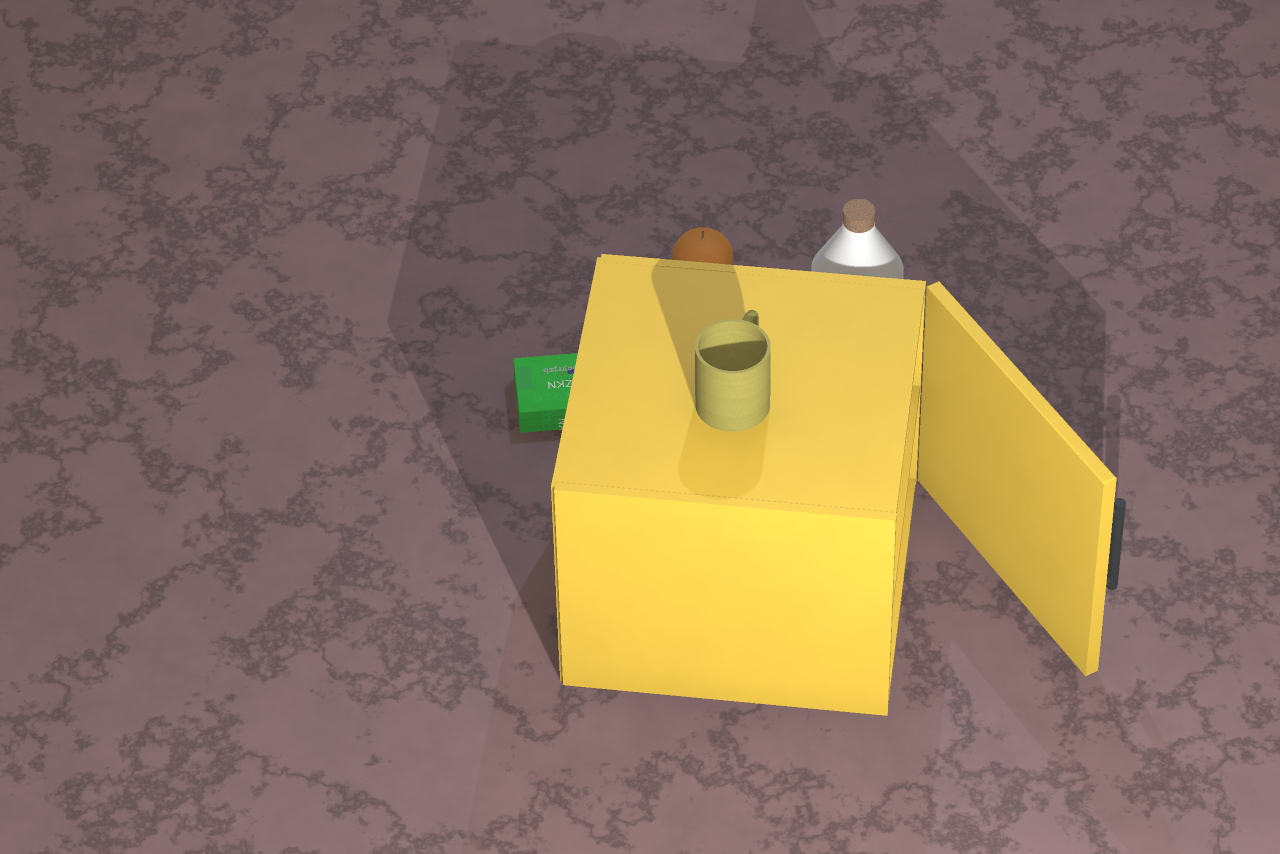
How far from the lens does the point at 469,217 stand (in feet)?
14.587

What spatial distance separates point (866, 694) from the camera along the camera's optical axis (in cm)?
396.2

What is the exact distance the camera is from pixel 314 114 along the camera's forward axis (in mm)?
4558

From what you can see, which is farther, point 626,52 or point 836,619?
point 626,52

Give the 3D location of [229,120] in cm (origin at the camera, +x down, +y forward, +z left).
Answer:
(-32.8, 455.4, 43.9)

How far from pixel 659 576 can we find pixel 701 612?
2.33 inches

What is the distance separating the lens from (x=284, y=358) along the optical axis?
14.143 feet

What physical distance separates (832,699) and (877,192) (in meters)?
0.702

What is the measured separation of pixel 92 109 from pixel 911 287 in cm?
104.8

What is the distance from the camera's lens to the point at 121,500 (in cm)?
418.2

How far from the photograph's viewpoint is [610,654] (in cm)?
397.0

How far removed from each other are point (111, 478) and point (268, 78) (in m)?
0.595

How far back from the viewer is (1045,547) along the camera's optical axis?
3.973 meters

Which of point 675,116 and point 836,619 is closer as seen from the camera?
point 836,619

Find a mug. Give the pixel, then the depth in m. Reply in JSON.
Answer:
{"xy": [733, 373], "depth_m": 3.803}

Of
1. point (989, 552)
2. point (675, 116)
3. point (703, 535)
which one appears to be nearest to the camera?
point (703, 535)

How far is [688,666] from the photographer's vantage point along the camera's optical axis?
13.017 ft

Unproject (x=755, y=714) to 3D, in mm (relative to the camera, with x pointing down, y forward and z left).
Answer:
(269, 3985, -108)
